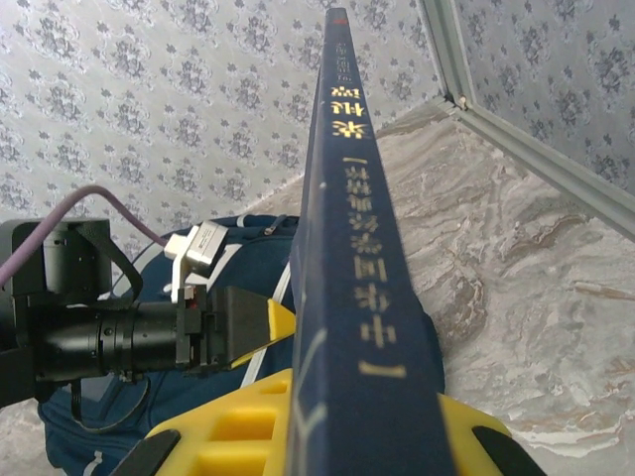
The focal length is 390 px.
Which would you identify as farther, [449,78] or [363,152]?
[449,78]

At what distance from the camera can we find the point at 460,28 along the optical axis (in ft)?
1.937

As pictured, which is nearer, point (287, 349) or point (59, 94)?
point (287, 349)

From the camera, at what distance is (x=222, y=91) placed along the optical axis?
0.602m

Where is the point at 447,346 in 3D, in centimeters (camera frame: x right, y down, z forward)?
(12.5, 10.5, 37.5)

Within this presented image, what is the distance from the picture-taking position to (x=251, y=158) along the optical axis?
26.74 inches

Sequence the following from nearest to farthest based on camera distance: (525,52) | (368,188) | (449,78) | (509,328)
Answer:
1. (368,188)
2. (509,328)
3. (525,52)
4. (449,78)

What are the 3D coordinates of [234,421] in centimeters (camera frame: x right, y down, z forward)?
(-1.6, 3.4, 7.1)

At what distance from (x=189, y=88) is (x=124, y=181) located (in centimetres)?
19.5

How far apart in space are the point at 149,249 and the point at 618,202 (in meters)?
0.589

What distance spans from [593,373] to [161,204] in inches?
25.63

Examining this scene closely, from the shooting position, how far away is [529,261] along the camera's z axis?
15.45 inches

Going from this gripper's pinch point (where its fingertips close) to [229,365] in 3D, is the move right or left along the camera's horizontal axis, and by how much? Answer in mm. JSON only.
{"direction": "left", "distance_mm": 68}

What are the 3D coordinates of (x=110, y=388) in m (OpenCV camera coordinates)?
(-0.225, 0.162, 0.414)

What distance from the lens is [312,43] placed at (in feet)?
1.943

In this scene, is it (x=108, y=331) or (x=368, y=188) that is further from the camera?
(x=108, y=331)

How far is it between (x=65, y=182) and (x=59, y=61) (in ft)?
0.621

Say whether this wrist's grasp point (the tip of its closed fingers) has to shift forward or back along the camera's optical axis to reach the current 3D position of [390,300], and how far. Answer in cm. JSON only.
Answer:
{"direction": "back", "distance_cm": 4.1}

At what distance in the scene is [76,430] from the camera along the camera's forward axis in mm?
404

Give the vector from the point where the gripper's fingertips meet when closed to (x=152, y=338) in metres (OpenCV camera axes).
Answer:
(-0.124, 0.039, 0.192)

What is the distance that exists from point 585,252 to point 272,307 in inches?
11.98

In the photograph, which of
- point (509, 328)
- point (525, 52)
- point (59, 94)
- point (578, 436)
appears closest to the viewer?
point (578, 436)

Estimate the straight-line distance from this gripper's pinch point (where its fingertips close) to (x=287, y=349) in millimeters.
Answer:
265

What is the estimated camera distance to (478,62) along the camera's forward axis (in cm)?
59.6

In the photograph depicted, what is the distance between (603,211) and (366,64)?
41.3 centimetres

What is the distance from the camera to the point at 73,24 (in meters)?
0.507

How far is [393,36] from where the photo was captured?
0.616 metres
